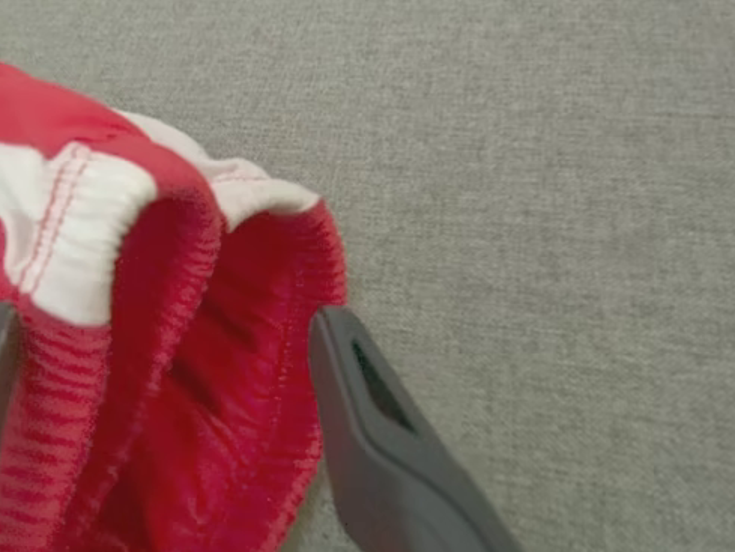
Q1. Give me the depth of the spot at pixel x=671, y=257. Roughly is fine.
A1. About 16 cm

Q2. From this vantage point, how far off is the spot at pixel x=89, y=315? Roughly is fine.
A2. About 9 cm

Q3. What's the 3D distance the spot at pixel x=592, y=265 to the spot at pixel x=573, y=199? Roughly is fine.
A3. About 2 cm

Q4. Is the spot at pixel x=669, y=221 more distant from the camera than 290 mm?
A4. No

